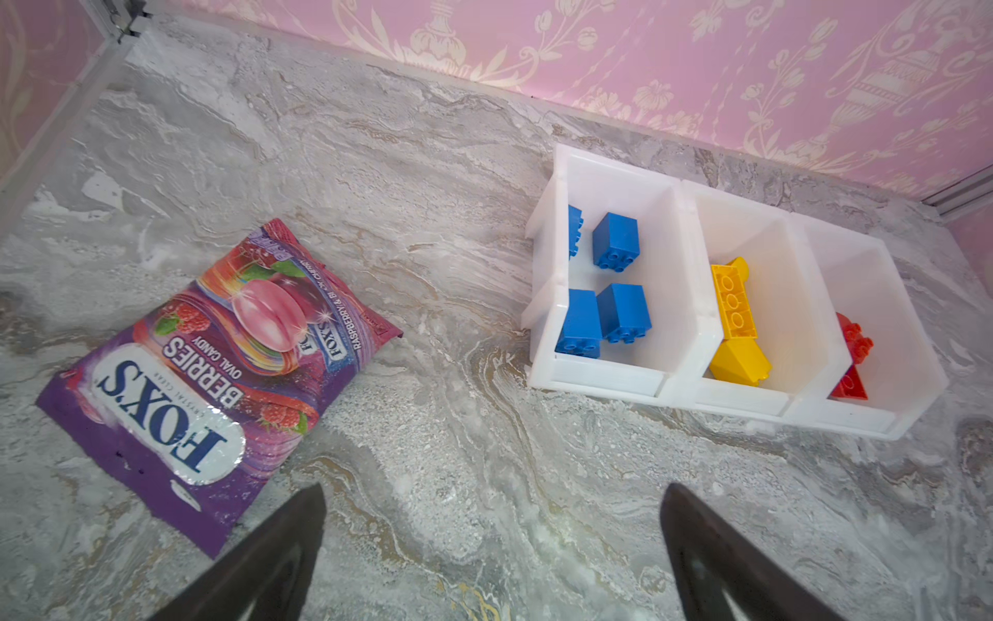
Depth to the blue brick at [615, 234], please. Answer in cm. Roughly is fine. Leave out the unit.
33

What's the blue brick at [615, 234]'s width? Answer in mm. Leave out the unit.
42

